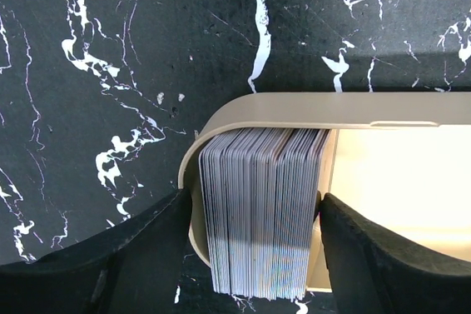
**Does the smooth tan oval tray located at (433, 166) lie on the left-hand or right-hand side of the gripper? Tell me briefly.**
Looks like right.

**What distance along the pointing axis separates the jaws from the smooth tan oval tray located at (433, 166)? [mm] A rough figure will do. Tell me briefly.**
26mm or so.

